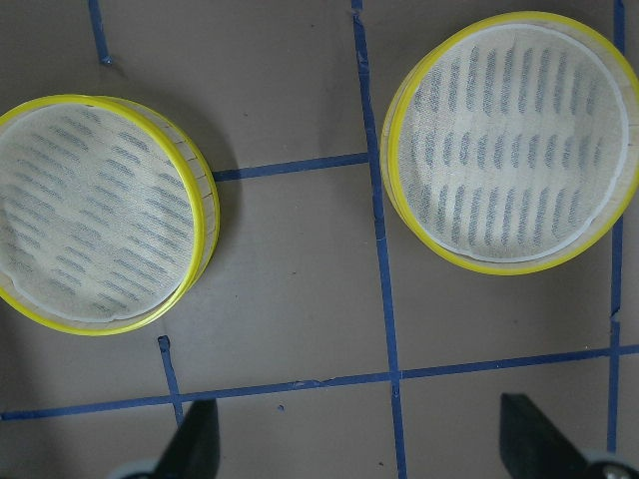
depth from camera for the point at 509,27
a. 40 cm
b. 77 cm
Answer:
a
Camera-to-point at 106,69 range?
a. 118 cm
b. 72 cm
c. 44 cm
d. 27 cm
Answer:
c
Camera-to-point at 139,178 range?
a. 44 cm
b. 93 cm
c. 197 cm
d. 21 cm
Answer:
a
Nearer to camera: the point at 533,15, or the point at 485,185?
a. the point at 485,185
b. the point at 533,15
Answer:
b
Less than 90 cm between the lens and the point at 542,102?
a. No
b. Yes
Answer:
b
